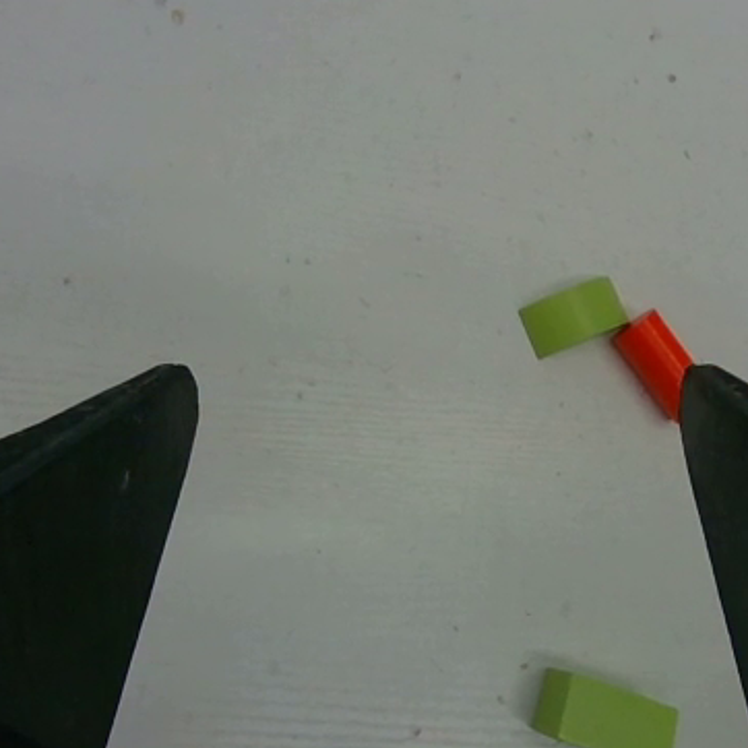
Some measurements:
Were the photo reflected across its horizontal midline, where would the green rectangular block at (581, 711) end up, left or right?

right

Should someone who says the green rectangular block at (581, 711) appears left of the gripper in the wrist camera view be corrected?

yes

